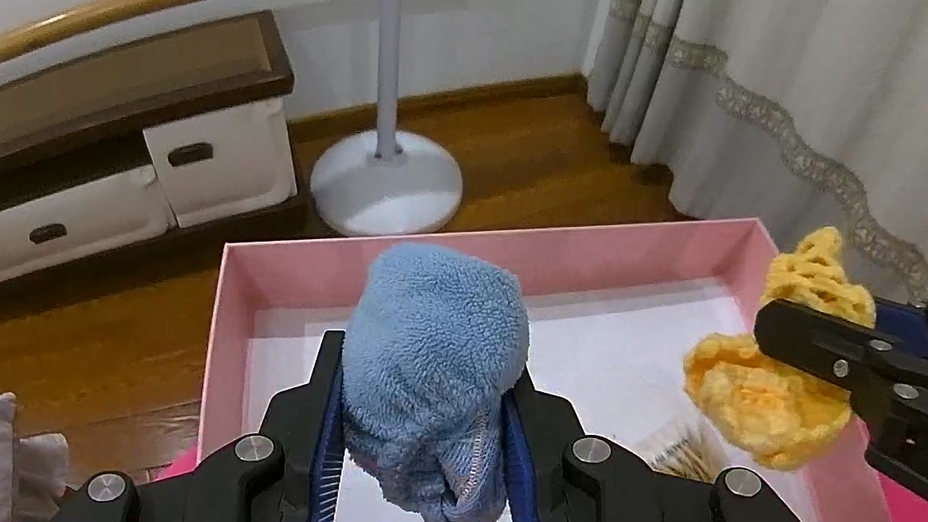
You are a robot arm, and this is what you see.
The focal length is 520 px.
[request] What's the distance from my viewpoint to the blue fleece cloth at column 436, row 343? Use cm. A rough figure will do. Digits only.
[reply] 9
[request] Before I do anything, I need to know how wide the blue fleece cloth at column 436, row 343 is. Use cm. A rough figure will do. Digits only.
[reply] 3
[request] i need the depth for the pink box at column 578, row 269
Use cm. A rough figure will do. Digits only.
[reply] 31
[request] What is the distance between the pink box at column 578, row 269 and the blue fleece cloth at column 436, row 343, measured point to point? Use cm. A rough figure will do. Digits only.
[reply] 24
